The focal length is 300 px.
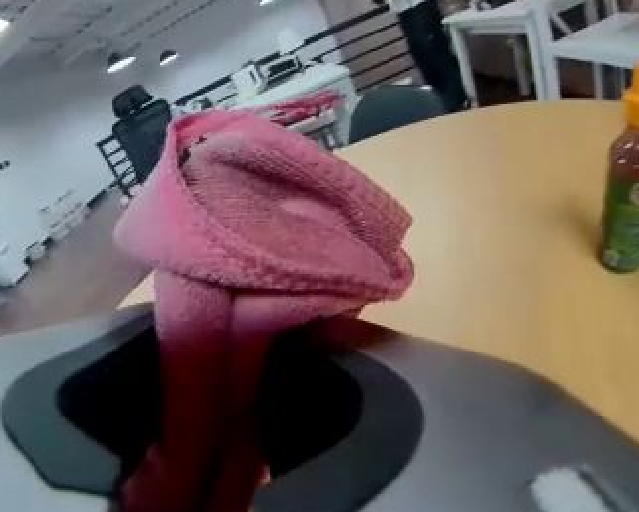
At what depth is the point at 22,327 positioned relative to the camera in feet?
5.996

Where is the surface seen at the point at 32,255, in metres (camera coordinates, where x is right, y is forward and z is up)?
(-3.724, 2.891, -0.292)

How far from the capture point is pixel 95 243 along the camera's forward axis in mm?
2845

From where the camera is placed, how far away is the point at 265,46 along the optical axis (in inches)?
166.39

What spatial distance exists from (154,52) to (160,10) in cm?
77.0

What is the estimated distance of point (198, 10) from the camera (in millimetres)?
3570

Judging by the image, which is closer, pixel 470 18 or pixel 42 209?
pixel 470 18

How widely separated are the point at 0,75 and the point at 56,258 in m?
3.140

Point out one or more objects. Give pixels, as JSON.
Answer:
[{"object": "pink cloth", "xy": [261, 231]}]

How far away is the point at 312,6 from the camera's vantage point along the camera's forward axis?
13.342ft

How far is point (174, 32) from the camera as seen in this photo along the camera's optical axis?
3671mm

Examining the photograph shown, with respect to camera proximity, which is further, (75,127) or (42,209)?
(75,127)

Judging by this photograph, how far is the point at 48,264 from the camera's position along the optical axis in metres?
2.722

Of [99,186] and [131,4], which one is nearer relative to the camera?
[131,4]

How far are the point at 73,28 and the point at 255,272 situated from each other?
591.1 cm

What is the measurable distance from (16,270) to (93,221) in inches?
50.70

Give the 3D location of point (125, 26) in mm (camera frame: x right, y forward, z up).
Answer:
(-3167, 3279, 3836)

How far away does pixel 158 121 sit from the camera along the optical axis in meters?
1.832
